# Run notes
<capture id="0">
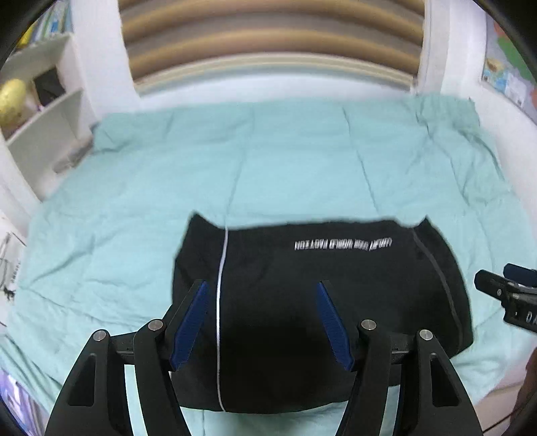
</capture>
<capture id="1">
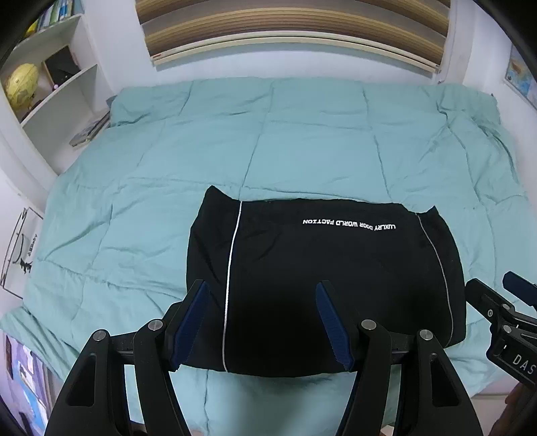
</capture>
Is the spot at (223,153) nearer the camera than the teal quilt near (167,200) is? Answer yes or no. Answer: No.
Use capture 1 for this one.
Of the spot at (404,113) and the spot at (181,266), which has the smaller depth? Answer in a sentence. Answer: Of the spot at (404,113) and the spot at (181,266), the shallower in depth is the spot at (181,266).
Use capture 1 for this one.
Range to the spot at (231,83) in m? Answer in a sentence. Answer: The spot at (231,83) is at a depth of 0.743 m.
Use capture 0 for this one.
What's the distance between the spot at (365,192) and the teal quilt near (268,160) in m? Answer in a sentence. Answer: The distance from the spot at (365,192) to the teal quilt near (268,160) is 0.297 m.
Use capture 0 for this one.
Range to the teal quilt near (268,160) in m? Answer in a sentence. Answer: The distance from the camera to the teal quilt near (268,160) is 0.600 m.
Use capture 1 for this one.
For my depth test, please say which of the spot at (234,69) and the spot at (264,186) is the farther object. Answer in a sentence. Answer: Between the spot at (234,69) and the spot at (264,186), the object deeper in the scene is the spot at (234,69).
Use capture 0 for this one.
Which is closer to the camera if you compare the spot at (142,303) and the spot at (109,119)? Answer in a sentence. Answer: The spot at (142,303) and the spot at (109,119) differ in depth, and the closer of them is the spot at (142,303).
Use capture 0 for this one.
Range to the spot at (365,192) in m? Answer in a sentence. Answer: Seen from the camera, the spot at (365,192) lies at a depth of 0.509 m.
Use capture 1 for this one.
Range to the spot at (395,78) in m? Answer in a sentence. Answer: The spot at (395,78) appears at a camera distance of 0.688 m.
